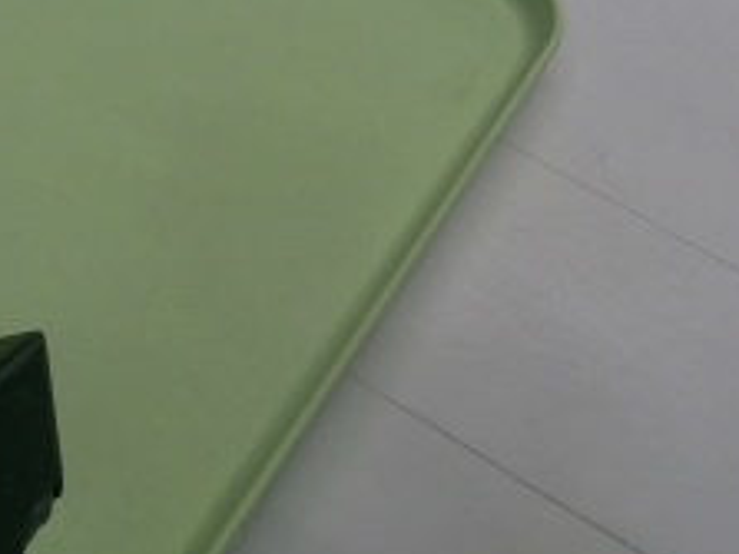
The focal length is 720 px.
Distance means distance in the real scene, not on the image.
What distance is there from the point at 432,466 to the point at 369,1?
0.498ft

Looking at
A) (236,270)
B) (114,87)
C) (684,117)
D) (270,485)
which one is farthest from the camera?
(684,117)

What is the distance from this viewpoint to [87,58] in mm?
223

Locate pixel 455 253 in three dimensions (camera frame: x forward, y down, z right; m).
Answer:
(0.209, -0.006, 0.025)

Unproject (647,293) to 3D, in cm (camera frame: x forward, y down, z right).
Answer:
(21.2, 0.5, 8.1)

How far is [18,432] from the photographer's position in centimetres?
7.8

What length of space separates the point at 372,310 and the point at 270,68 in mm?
90

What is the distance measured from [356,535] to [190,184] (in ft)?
0.354

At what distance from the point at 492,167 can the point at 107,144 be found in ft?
0.378

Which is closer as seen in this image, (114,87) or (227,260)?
(227,260)

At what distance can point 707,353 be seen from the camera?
8.13 inches

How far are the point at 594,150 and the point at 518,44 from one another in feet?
0.142

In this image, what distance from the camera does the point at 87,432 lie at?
0.570 feet

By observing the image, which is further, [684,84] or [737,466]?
[684,84]

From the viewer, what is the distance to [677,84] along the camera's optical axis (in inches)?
9.72

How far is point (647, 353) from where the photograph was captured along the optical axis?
204 mm

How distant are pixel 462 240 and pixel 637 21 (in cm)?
11.2

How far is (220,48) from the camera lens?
22.9 centimetres

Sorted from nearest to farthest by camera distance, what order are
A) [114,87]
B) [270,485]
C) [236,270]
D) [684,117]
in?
[270,485]
[236,270]
[114,87]
[684,117]

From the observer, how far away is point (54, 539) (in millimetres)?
162

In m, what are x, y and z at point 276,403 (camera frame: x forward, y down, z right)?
(0.182, 0.032, -0.024)

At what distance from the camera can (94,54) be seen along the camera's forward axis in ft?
0.735

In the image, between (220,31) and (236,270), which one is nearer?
(236,270)
